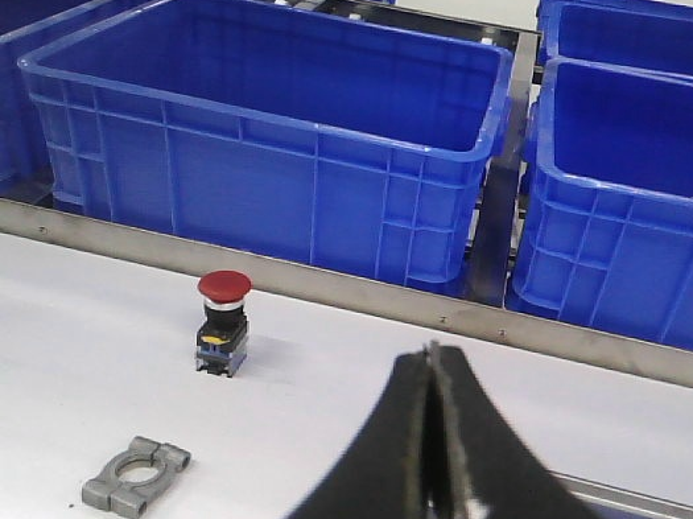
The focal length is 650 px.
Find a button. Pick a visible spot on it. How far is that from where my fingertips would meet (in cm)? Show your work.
Where the fingertips would meet: at (434, 399), depth ≈ 11.7 cm
Button: at (222, 317), depth ≈ 49.4 cm
Ahead = object depth - fingertip depth = 49.4 - 11.7 = 37.7 cm
Right of the fingertips ≈ -15.1 cm
Down from the fingertips ≈ 4.1 cm
Straight-line distance = √(ahead² + right² + down²) = √(37.7² + (-15.1)² + 4.1²) = 40.8 cm
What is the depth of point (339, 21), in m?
0.810
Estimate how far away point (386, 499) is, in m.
0.070
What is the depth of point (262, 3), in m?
0.820
